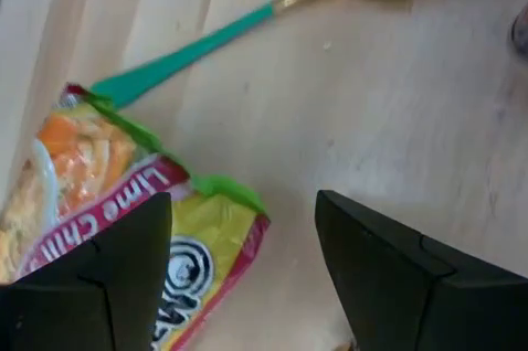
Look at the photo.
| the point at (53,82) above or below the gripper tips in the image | above |
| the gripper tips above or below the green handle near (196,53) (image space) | below |
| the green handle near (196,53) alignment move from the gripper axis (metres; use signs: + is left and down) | [0.021, -0.038] |
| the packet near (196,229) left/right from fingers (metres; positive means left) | 0.018 |
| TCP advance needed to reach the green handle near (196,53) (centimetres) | 8.0 |
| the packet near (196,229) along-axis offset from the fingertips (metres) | 0.008 |
